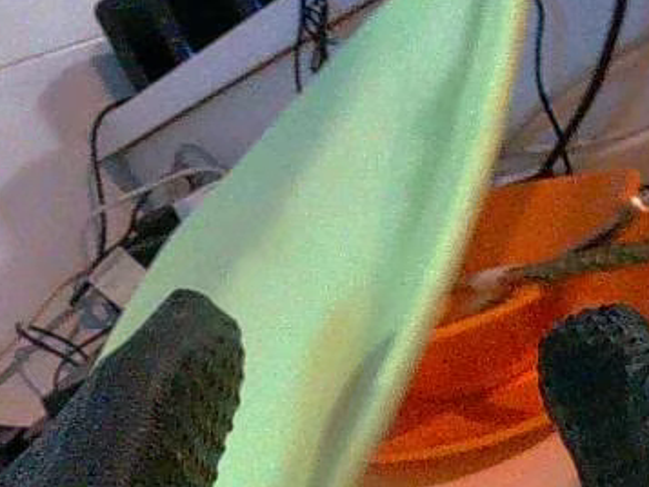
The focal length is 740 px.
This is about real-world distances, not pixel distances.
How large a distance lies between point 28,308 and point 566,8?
0.581 meters

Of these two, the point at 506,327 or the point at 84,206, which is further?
the point at 84,206

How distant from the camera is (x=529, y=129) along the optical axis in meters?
0.499

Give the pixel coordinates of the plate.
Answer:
(351, 286)

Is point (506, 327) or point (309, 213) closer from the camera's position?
point (309, 213)

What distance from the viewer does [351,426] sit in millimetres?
91

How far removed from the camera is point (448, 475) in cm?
29.5

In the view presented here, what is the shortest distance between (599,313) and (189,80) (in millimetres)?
639

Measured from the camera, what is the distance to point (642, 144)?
468 millimetres

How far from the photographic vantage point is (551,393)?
3.99 inches

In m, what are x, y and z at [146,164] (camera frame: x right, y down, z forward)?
(-0.196, -0.085, 0.815)

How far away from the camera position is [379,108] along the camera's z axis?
190 mm

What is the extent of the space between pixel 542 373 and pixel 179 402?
0.179 feet

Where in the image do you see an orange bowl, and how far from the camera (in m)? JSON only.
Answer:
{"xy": [551, 304], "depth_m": 0.305}

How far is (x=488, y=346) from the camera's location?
0.303 m

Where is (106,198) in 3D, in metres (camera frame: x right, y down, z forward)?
(-0.243, -0.048, 0.827)

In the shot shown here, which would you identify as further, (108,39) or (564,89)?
(108,39)

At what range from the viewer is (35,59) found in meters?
0.800

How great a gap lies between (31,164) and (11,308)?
0.151m
